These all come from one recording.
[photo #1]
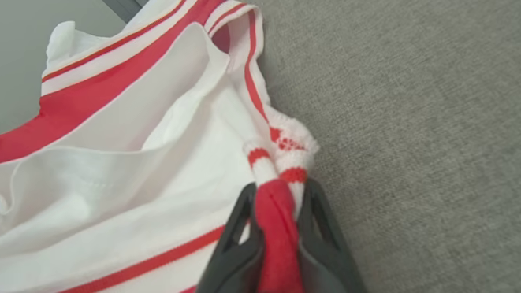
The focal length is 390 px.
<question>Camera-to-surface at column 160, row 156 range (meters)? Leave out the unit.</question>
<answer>0.156</answer>
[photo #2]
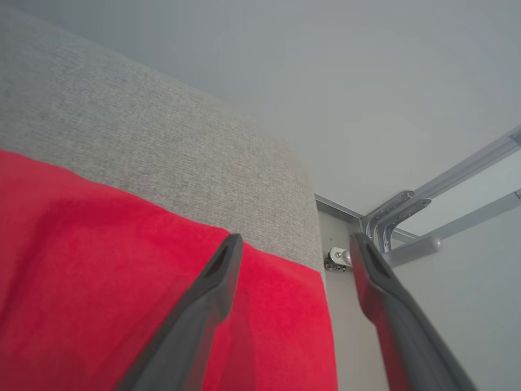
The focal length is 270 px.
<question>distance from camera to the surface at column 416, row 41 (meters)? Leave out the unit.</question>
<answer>0.403</answer>
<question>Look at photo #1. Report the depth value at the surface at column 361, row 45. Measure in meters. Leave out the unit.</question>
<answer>0.167</answer>
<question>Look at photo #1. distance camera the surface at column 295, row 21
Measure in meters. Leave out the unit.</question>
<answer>0.202</answer>
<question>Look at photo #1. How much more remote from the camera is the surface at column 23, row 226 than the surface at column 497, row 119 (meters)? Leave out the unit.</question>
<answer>0.032</answer>
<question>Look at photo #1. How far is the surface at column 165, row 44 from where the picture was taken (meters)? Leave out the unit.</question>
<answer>0.250</answer>
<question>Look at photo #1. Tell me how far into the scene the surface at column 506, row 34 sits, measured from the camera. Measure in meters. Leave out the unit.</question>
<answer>0.134</answer>
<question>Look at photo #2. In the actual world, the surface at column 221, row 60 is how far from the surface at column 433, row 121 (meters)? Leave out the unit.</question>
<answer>0.399</answer>
